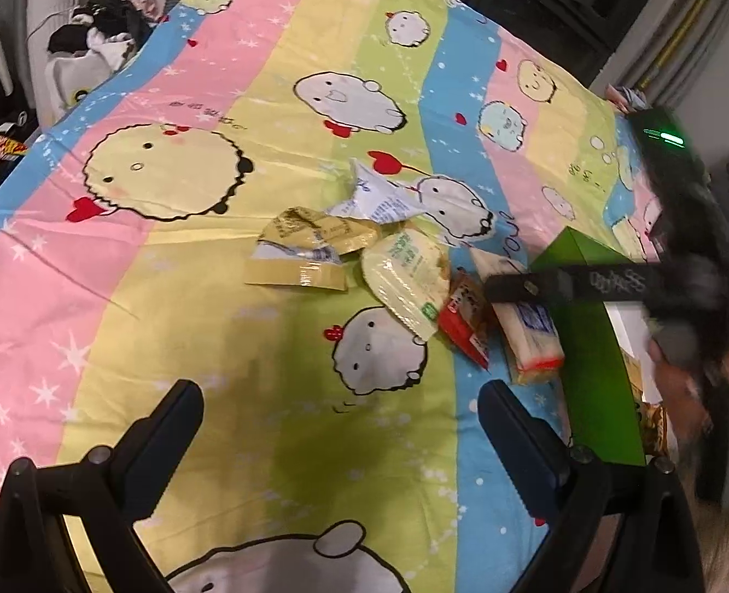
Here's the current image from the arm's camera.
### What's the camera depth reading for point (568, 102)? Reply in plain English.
Maybe 20 inches.

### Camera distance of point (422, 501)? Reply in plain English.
7 inches.

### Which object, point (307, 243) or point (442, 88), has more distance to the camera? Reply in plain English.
It's point (442, 88).

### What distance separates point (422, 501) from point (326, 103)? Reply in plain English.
Somewhere around 17 inches.

